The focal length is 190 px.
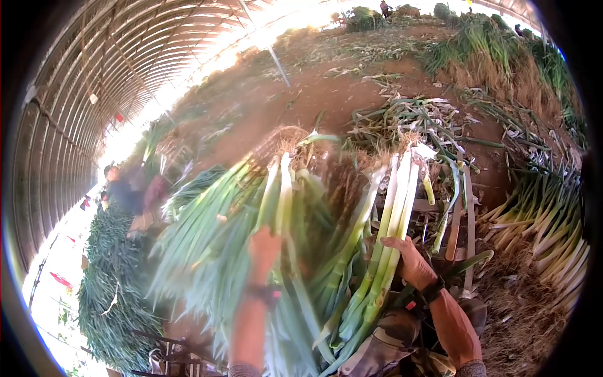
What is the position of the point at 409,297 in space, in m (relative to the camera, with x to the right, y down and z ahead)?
(0.245, 0.230, 0.346)

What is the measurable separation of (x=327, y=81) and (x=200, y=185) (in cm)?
176.8

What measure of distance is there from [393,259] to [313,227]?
0.328m

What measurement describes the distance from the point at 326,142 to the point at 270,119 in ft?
4.390

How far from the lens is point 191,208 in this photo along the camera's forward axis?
2.006 feet

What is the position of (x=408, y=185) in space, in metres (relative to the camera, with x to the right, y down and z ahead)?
(0.252, -0.025, 0.409)

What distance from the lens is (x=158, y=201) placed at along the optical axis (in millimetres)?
1792

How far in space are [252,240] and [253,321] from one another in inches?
7.44

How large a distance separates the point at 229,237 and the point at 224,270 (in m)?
0.114

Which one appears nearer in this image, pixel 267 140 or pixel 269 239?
pixel 269 239

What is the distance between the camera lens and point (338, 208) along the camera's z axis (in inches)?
26.40

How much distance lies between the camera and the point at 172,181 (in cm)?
211.2

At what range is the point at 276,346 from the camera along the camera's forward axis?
41.4 cm

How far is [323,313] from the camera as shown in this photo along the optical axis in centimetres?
42.3

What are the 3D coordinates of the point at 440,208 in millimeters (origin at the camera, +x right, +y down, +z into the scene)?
(484, 44, 546)

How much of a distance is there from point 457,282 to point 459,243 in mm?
179

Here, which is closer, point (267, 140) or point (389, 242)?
point (389, 242)

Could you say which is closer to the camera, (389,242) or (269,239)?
(389,242)

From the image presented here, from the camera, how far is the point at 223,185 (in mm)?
664

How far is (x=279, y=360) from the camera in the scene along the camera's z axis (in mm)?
399

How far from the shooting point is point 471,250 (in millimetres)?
417

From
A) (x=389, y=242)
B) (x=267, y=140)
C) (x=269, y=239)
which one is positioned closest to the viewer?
(x=389, y=242)

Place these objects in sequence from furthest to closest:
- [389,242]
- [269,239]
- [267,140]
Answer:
1. [267,140]
2. [269,239]
3. [389,242]
